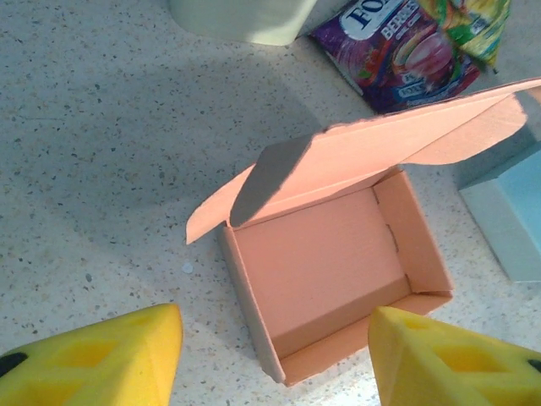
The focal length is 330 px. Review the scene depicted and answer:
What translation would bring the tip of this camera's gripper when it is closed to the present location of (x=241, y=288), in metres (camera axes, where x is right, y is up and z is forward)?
(-0.021, -0.023, 0.127)

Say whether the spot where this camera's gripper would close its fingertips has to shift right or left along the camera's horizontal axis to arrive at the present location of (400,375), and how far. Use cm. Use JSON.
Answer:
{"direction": "right", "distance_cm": 2.7}

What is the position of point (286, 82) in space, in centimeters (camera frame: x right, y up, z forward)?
(1.5, 11.0, 30.0)

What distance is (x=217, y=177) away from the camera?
0.26 m

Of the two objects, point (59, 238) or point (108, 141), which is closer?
point (59, 238)

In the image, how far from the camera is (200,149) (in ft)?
0.85

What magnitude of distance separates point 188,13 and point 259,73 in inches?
2.95

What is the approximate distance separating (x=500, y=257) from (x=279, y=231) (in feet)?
0.74

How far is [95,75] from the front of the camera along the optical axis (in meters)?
0.25

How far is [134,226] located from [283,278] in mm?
116

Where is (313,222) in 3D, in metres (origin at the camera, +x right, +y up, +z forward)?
(0.035, -0.017, 0.272)

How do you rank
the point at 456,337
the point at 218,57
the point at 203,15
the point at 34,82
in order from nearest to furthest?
the point at 456,337, the point at 34,82, the point at 203,15, the point at 218,57

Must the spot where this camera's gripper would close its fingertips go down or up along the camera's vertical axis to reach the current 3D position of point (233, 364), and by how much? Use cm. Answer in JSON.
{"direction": "down", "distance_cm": 7.8}

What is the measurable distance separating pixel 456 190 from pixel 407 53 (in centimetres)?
14.3

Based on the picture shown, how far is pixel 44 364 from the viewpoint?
61 millimetres

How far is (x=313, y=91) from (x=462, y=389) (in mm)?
285

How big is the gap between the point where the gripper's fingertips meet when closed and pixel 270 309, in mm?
158

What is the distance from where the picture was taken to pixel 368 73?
0.30 meters

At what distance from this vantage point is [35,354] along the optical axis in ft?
0.21

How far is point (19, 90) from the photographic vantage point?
0.23 m

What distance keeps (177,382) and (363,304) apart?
0.494 feet

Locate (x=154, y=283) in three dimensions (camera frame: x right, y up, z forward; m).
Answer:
(-0.080, -0.056, 0.226)

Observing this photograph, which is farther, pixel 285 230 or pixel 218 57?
pixel 218 57

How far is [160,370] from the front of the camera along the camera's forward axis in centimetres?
7.9

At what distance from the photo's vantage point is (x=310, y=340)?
247mm

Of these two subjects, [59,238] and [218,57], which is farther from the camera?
[218,57]

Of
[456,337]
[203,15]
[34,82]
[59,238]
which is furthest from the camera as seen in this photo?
[203,15]
